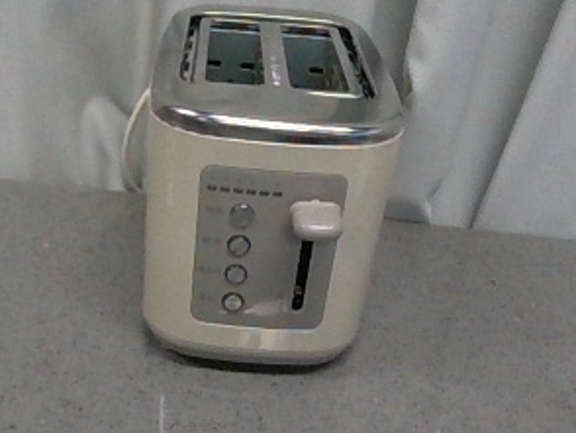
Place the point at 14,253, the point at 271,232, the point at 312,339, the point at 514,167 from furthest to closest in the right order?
1. the point at 514,167
2. the point at 14,253
3. the point at 312,339
4. the point at 271,232

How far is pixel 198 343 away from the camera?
1.649 ft

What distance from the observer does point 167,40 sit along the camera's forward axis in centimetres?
54.6

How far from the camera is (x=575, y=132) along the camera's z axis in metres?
0.696

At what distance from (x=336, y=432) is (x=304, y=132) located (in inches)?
7.37

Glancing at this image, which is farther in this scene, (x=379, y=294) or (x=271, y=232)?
(x=379, y=294)

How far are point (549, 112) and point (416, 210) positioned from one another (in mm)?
139

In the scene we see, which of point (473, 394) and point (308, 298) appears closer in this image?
point (308, 298)

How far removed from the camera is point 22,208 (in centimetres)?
68.9

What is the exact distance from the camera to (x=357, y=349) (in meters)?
0.564

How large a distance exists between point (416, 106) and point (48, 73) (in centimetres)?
31.8

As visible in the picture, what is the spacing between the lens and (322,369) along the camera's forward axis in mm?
538

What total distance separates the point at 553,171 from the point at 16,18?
0.483m

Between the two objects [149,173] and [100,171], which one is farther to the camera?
[100,171]

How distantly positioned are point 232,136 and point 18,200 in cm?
34.4

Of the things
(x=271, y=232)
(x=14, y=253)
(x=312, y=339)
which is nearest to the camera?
(x=271, y=232)

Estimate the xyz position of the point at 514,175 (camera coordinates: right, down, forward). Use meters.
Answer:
(0.196, -0.034, 0.720)

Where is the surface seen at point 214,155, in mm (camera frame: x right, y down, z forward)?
(-42, -33, 440)

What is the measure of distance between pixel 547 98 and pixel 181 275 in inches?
14.32

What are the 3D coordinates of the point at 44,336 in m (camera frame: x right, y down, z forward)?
(-0.171, 0.083, 0.529)

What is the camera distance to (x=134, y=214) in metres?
0.703

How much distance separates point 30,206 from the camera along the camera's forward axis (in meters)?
0.694

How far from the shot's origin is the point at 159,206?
470 mm
